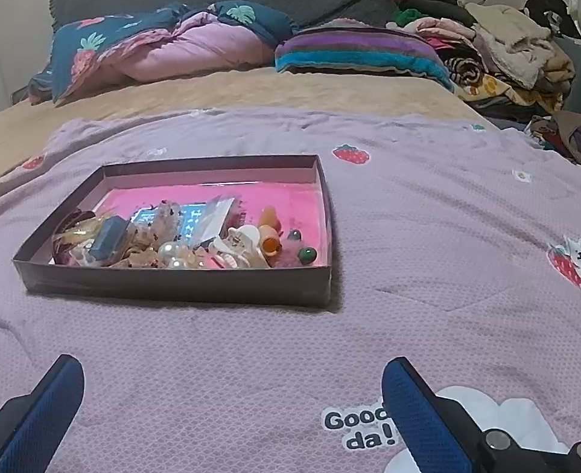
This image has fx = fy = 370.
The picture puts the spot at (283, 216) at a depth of 406 mm.
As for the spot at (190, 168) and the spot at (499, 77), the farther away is the spot at (499, 77).
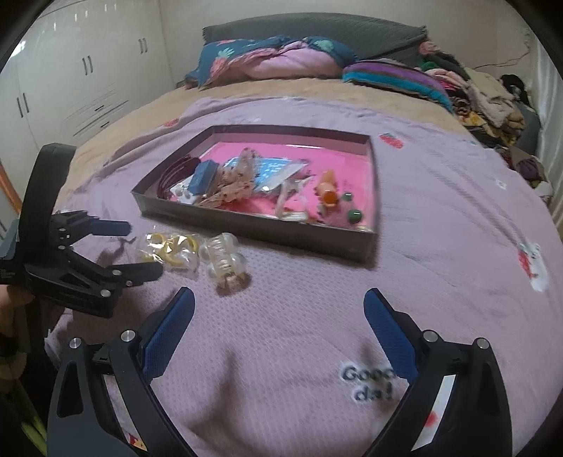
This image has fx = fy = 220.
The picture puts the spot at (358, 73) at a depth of 839 mm.
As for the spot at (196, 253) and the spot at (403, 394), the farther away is the spot at (196, 253).
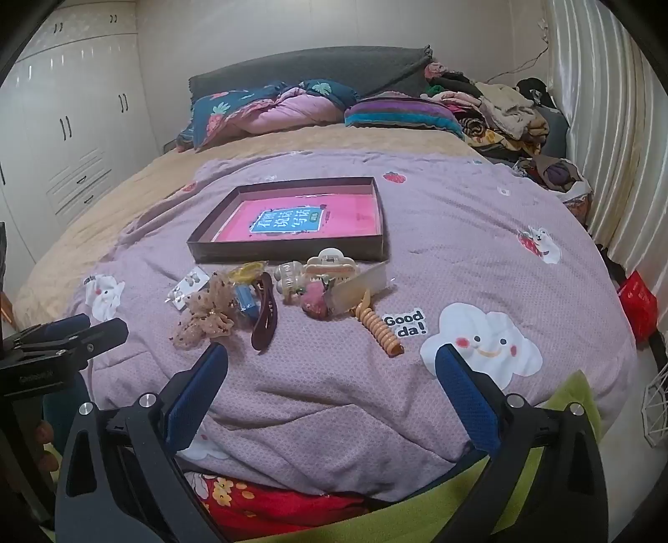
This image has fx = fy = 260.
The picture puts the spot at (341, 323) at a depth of 275 mm.
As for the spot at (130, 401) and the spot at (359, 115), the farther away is the spot at (359, 115).
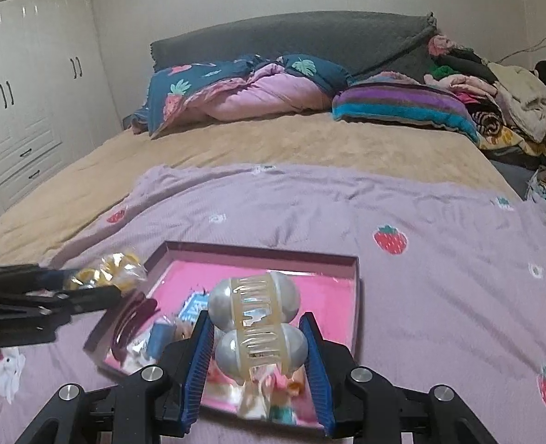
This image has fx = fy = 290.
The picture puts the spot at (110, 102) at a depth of 2386 mm.
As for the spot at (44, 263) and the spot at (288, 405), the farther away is the spot at (44, 263).
